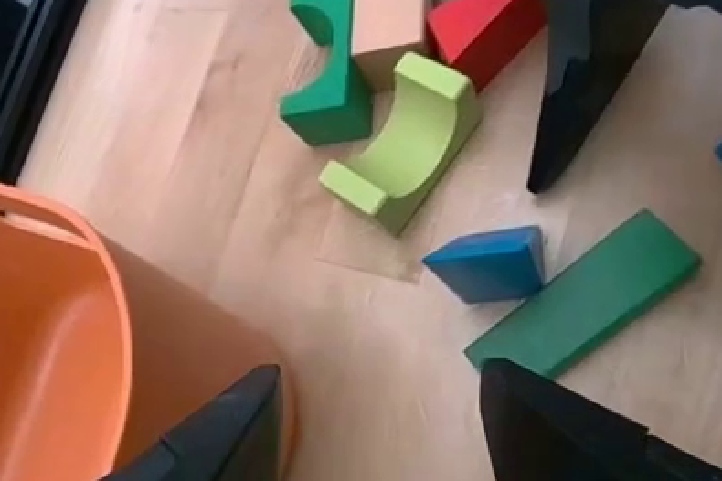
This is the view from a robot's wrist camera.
> If you read the image row by row starting at the top edge, which of the light green arch or the red block seen at <481, 22> comes up first?
the red block
> Would it be wrong to say the red block seen at <481, 22> is in the left half of the picture?
yes
